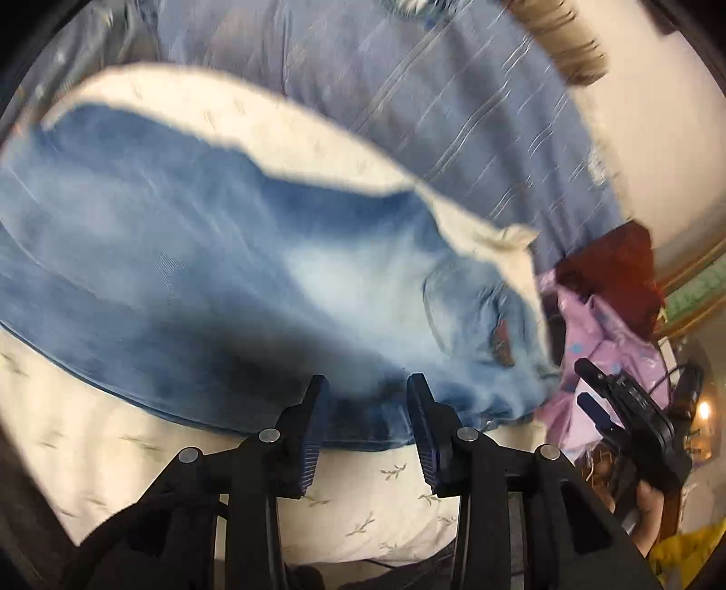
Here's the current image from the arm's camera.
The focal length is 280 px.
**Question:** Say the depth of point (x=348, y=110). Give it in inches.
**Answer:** Its depth is about 15.0 in.

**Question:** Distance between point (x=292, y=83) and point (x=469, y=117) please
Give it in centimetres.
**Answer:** It comes to 31.5 cm.

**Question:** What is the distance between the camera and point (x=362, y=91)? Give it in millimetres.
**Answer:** 361 mm.

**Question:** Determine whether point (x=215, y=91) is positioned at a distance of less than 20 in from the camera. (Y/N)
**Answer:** Y.

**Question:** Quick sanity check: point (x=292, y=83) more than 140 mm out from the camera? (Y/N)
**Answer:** Y.

